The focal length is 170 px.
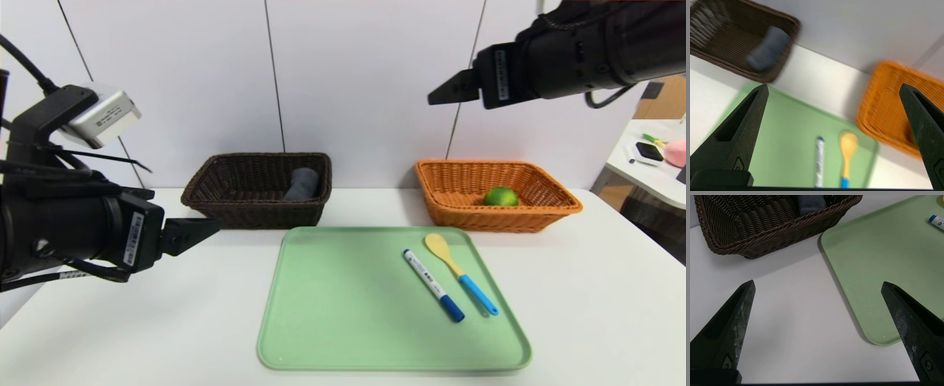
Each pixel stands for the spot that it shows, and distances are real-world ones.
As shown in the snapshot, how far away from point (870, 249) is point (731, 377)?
1.217 ft

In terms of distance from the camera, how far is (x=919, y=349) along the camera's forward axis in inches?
3.35

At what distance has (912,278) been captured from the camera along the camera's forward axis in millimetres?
349

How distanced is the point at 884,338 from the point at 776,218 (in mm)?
350

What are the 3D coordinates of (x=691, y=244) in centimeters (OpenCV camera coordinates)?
(-31.9, -11.6, 41.2)

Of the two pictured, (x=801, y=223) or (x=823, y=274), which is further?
(x=823, y=274)

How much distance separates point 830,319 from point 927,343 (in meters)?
0.257

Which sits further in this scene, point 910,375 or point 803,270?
point 803,270

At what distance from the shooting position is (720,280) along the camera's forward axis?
375mm

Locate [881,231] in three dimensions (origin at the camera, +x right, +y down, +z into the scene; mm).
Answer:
(143, -132, 390)

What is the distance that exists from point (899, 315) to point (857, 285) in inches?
9.89

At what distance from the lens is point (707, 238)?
0.946 feet

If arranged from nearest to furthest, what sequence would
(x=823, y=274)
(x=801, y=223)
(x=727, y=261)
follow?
(x=801, y=223) < (x=823, y=274) < (x=727, y=261)

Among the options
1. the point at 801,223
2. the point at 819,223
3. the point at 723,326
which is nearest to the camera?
the point at 723,326

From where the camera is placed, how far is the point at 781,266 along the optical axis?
1.238 feet

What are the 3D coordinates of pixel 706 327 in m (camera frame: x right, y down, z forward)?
(-0.052, 0.017, 0.076)

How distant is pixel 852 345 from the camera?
0.315 meters

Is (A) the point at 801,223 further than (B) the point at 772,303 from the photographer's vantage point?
No

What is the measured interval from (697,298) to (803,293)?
24.0 centimetres

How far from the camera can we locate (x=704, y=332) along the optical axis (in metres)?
0.073

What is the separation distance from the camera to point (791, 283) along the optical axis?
1.189 feet

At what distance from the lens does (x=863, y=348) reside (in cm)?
31.3
